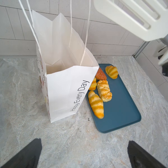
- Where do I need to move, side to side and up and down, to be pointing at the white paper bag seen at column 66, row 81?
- Left: 3.8 centimetres; up: 1.3 centimetres
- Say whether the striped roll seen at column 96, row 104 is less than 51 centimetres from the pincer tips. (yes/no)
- Yes
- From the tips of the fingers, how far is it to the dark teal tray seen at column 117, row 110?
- About 43.5 centimetres
